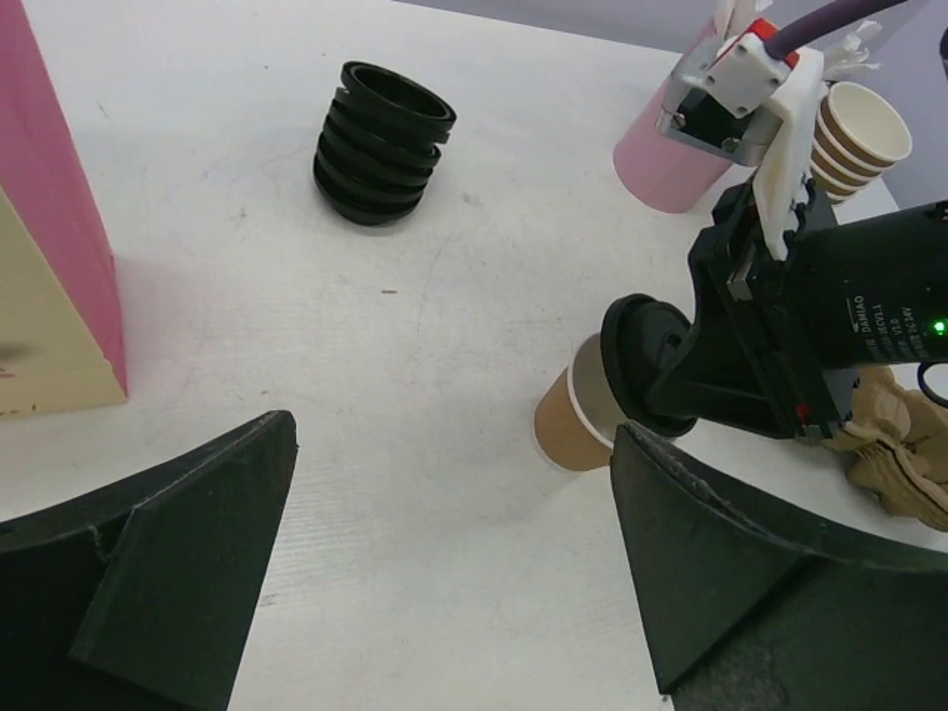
Prompt: Need the left-right offset of the cup seen at (578, 415) wrt the fingertips.
A) right 6.9 cm
B) left 6.9 cm
Response: A

Prompt: if the hand moves 20 cm straight ahead, does it still fall short of the cup seen at (578, 415)
A) Yes
B) No
Response: B

